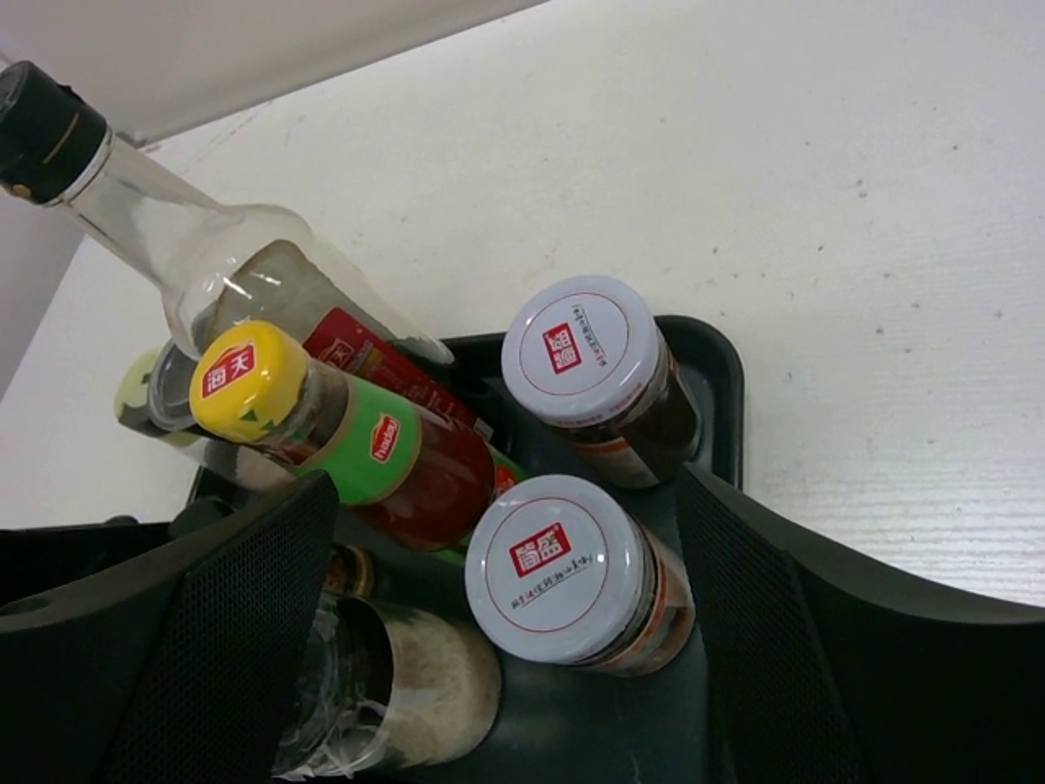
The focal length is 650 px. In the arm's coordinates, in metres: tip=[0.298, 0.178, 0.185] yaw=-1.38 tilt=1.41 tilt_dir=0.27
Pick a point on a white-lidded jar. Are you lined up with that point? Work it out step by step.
White-lidded jar: pixel (572, 583)
Where the gripper would land if lowered straight down: (608, 556)
Gap right in the image ≈ -0.013 m
Gap up in the image ≈ -0.007 m
Image right, in the arm's axes = (cos(yaw), sin(yaw)) = (cos(-1.38), sin(-1.38)) = (0.190, -0.982)
Image up, in the arm's axes = (-sin(yaw), cos(yaw)) = (0.982, 0.190)
Move = gap right * image right + gap up * image up = -0.013 * (0.190, -0.982) + (-0.007) * (0.982, 0.190) = (-0.009, 0.011) m
New position = tip + move = (0.298, 0.178) + (-0.009, 0.011) = (0.289, 0.189) m
Length of the move = sqrt((-0.009)^2 + 0.011^2) = 0.014 m
Lined up (within 0.02 m)? 0.014 < 0.02, so yes
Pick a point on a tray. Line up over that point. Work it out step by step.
Tray: pixel (572, 726)
Where the gripper would land if lowered straight down: (608, 556)
Gap right in the image ≈ -0.054 m
Gap up in the image ≈ -0.043 m
Image right, in the arm's axes = (cos(yaw), sin(yaw)) = (cos(-1.38), sin(-1.38)) = (0.190, -0.982)
Image up, in the arm's axes = (-sin(yaw), cos(yaw)) = (0.982, 0.190)
Move = gap right * image right + gap up * image up = -0.054 * (0.190, -0.982) + (-0.043) * (0.982, 0.190) = (-0.052, 0.045) m
New position = tip + move = (0.298, 0.178) + (-0.052, 0.045) = (0.246, 0.223) m
Length of the move = sqrt((-0.052)^2 + 0.045^2) = 0.069 m
Already lined up (within 0.02 m)? 0.069 >= 0.02, so no
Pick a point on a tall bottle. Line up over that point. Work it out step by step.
Tall bottle: pixel (226, 265)
Where the gripper would land if lowered straight down: (608, 556)
Gap right in the image ≈ -0.092 m
Gap up in the image ≈ 0.085 m
Image right, in the arm's axes = (cos(yaw), sin(yaw)) = (cos(-1.38), sin(-1.38)) = (0.190, -0.982)
Image up, in the arm's axes = (-sin(yaw), cos(yaw)) = (0.982, 0.190)
Move = gap right * image right + gap up * image up = -0.092 * (0.190, -0.982) + 0.085 * (0.982, 0.190) = (0.066, 0.106) m
New position = tip + move = (0.298, 0.178) + (0.066, 0.106) = (0.364, 0.284) m
Length of the move = sqrt(0.066^2 + 0.106^2) = 0.125 m
Already lined up (within 0.02 m)? 0.125 >= 0.02, so no
